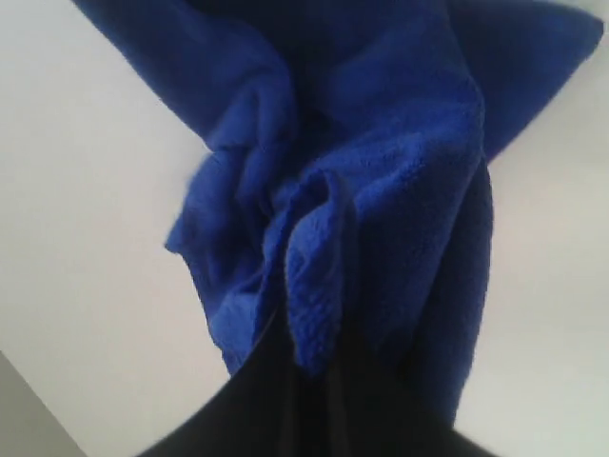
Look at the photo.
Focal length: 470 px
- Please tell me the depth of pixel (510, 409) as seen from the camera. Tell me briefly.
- Maybe 32.4 centimeters.
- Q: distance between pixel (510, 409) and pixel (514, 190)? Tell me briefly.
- About 16.2 centimeters apart.
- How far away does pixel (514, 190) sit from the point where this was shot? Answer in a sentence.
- I'd say 26.3 centimeters.
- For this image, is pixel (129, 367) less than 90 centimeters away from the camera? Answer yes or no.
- Yes.
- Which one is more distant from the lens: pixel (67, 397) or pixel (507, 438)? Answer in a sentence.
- Pixel (67, 397) is more distant.
